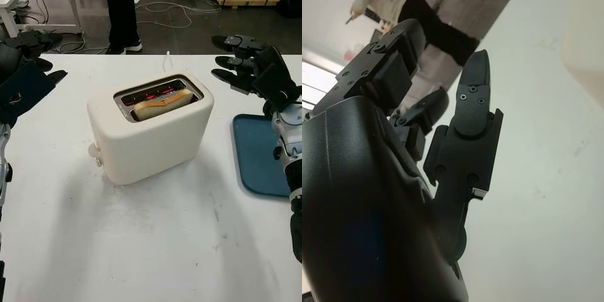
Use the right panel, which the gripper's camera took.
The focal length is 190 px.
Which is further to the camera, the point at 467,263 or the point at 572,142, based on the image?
the point at 467,263

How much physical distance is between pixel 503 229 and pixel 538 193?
0.256 feet

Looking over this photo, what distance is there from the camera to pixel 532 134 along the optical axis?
29.7 centimetres

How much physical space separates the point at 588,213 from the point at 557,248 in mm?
55

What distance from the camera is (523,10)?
382 millimetres

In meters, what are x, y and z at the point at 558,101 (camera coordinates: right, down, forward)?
(0.149, -0.070, 0.277)

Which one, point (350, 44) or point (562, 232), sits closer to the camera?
point (562, 232)

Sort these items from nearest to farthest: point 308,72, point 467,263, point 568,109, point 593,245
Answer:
1. point 593,245
2. point 568,109
3. point 467,263
4. point 308,72

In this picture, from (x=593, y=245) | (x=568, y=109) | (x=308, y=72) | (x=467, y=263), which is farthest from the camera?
(x=308, y=72)

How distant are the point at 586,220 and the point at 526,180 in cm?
8.5

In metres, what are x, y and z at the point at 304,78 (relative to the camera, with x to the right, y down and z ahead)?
(-1.996, -0.968, 2.297)

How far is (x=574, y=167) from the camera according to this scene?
0.241m

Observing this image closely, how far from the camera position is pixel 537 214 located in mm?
262

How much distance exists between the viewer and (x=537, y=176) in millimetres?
275

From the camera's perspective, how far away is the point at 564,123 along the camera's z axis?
26.3cm

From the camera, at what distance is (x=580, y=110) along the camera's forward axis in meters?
0.251

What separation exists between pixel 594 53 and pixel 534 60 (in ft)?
0.868

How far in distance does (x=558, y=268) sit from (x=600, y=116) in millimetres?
182

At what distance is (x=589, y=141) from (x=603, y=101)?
0.134m

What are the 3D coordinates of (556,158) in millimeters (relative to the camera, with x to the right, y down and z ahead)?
(135, 9, 261)

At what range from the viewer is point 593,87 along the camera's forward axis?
0.111 meters

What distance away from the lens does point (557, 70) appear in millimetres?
289
